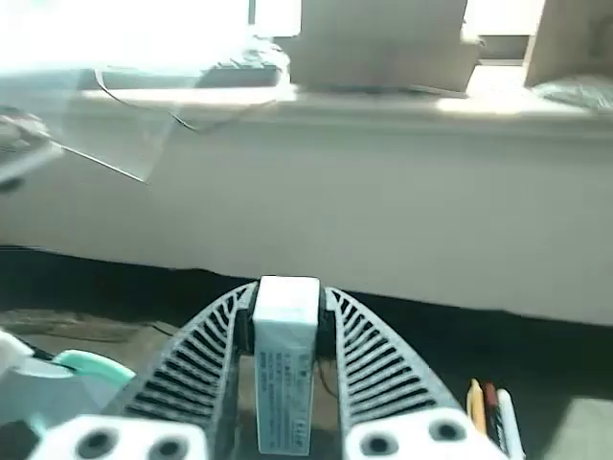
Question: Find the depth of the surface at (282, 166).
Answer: 19.2 in

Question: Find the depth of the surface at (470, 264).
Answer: 20.0 in

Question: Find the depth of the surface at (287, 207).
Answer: 20.3 in

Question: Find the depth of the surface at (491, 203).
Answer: 18.3 in

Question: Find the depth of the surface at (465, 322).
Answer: 21.2 in

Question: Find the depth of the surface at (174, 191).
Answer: 21.2 in

